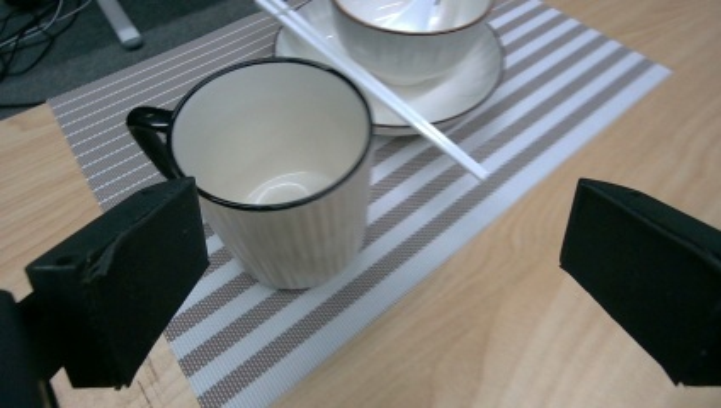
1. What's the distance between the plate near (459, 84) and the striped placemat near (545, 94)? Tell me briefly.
roughly 0.076 metres
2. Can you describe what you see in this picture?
Between two dark gripper fingers, a white mug with a black rim and handle sits on a striped placemat, with a bowl on a plate and a thin white stick behind it.
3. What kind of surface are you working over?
It is a light wood-grain tabletop.
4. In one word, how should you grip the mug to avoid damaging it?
Gently
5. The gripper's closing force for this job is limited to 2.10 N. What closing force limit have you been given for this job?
2.10 N
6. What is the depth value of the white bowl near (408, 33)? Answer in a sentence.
It's about 0.229 metres away.
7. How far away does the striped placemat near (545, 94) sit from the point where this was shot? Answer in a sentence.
It's 0.310 metres away.
